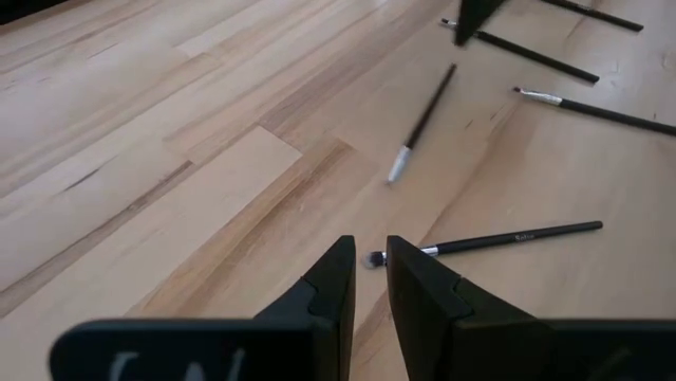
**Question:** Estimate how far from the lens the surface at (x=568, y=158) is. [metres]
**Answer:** Roughly 0.231 metres.

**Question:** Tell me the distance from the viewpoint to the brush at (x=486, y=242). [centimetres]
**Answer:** Roughly 19.0 centimetres.

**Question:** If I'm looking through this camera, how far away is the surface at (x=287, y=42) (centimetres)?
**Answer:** Roughly 29.1 centimetres.

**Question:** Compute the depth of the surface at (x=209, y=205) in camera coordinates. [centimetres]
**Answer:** Roughly 19.8 centimetres.

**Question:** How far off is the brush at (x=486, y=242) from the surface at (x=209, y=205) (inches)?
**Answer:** Roughly 6.2 inches.

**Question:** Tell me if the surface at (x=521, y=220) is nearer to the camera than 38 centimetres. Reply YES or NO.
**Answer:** YES.

